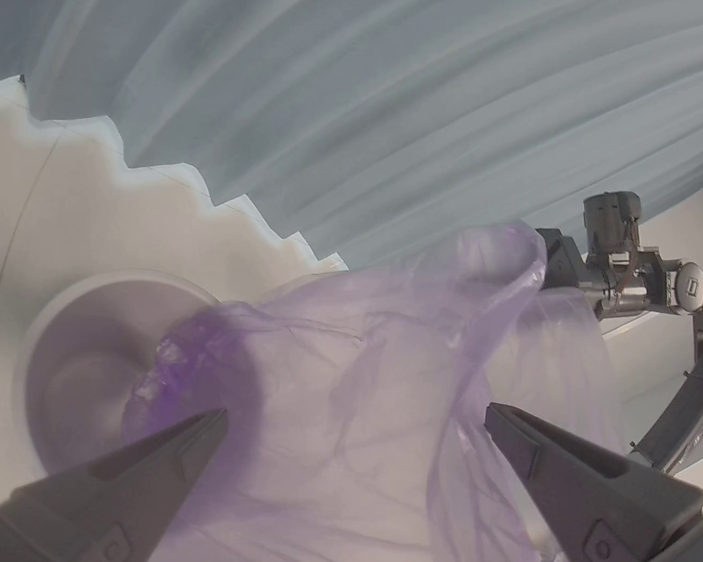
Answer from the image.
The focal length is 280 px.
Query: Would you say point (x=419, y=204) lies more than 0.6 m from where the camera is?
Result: Yes
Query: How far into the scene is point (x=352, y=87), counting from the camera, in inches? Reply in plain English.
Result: Seen from the camera, point (x=352, y=87) lies at a depth of 16.3 in.
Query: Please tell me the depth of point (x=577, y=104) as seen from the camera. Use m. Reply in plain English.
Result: The depth of point (x=577, y=104) is 0.488 m.
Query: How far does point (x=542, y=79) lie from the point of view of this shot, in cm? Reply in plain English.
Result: Seen from the camera, point (x=542, y=79) lies at a depth of 43.0 cm.
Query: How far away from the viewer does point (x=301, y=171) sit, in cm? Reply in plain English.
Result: Looking through the camera, point (x=301, y=171) is about 61.5 cm away.
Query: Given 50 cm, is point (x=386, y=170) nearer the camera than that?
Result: No
